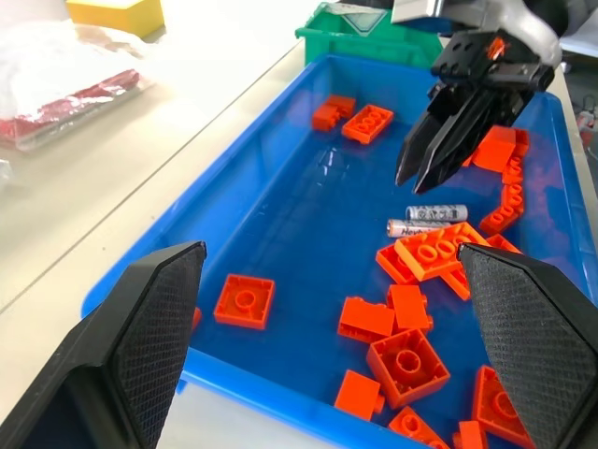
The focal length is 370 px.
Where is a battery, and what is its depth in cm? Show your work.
Pixel: (443, 212)
Edges: (405, 213), (467, 213)
Span in pixels = 467 - 405 = 62 px
Actual span ~ 4.6 cm
Depth = focal length * actual span / span in pixels = 370 * 4.6 / 62 = 27.5 cm
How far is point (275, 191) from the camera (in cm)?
30.1
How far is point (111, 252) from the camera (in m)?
0.26
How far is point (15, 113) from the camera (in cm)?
33.1
